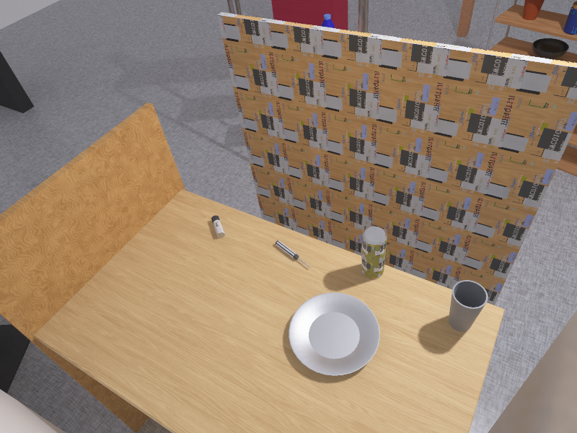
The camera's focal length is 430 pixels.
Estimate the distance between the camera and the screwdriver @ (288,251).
109.3 cm

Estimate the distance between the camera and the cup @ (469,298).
90.1 cm

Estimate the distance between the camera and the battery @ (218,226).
116.8 cm

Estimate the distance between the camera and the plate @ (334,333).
93.8 cm

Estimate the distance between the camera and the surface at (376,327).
92.1 cm

